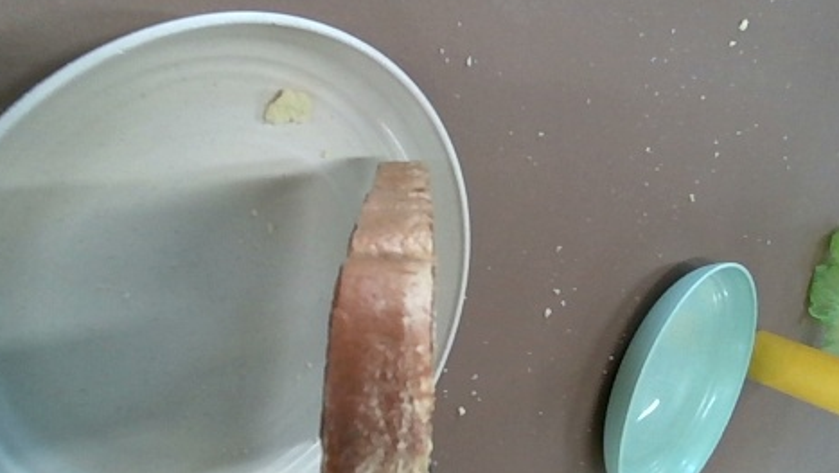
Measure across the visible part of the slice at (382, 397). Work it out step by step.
True size ~ 1.9 cm
Endpoints: (323, 394), (433, 400)
Size in pixels = sqrt((433 - 323)**2 + (400 - 394)**2) = 110 px
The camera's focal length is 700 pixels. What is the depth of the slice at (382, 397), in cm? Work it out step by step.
Depth = focal length * true size / size in pixels = 700 * 1.9 / 110 = 12.1 cm
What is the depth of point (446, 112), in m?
0.30
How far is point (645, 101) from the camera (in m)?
0.42
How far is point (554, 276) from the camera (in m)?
0.40
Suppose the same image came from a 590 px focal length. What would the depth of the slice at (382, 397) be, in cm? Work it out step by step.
Depth = focal length * true size / size in pixels = 590 * 1.9 / 110 = 10.2 cm
